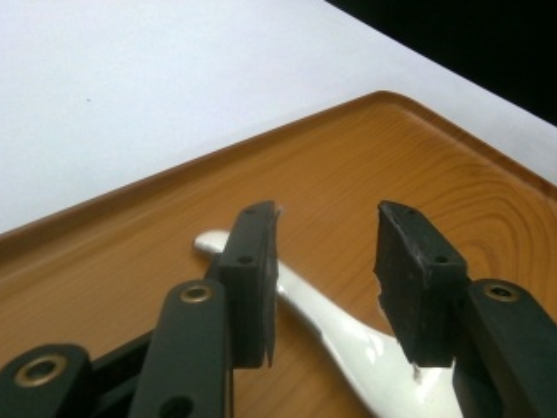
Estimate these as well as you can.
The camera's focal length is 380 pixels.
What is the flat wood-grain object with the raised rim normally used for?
It is a tray, normally used for carrying or serving food and dishes.

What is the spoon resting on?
The spoon is resting on the brown wood-grain tray.

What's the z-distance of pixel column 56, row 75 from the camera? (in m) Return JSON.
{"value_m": 0.238}

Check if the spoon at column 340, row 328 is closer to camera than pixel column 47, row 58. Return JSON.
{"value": true}

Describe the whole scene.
A white spoon lies on a brown wood-grain tray, which rests on a white surface. The two dark jaws of a gripper reach in from the bottom of the view, and the top right corner is black.

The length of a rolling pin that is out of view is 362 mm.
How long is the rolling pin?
The rolling pin is 362 mm long.

